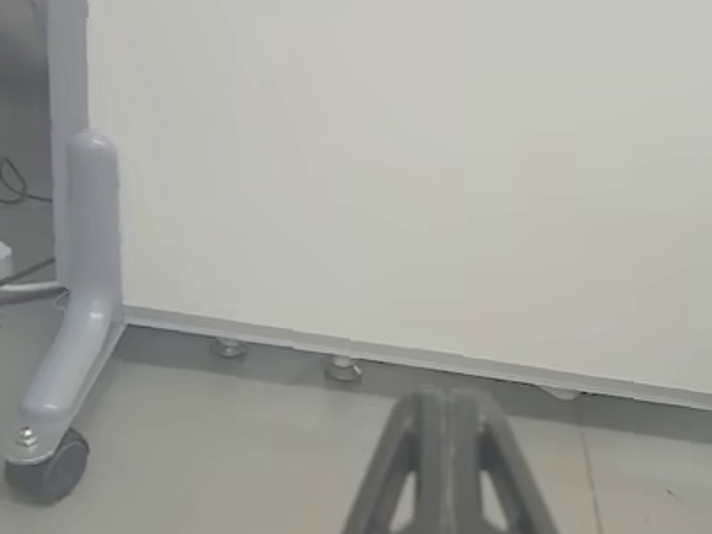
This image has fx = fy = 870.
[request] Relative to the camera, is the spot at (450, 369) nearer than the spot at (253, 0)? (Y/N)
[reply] N
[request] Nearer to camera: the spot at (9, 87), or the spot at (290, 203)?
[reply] the spot at (290, 203)
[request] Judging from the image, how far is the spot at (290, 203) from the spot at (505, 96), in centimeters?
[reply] 19.1 cm
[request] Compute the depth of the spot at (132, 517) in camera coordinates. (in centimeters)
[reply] 65.6 cm
